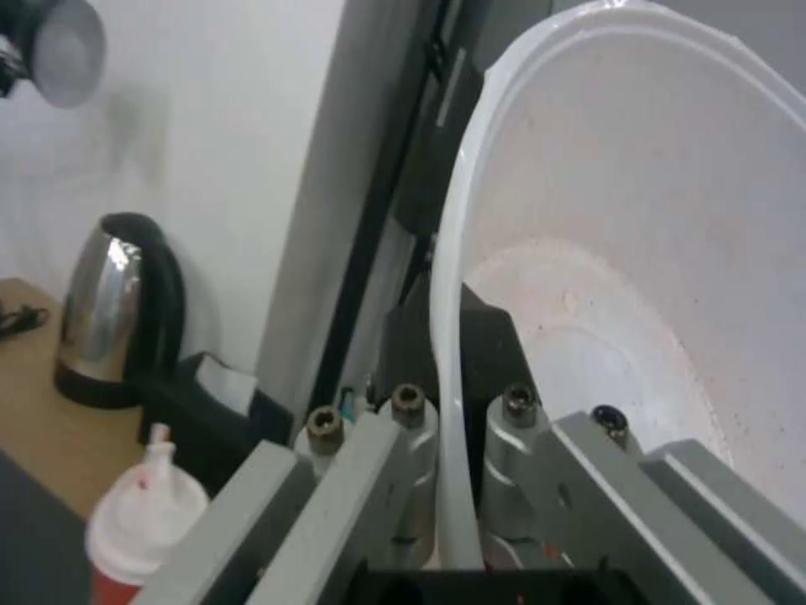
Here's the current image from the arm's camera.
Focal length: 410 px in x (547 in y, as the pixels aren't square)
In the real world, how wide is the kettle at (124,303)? 7.7 inches.
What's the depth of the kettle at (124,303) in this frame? 25.6 inches.
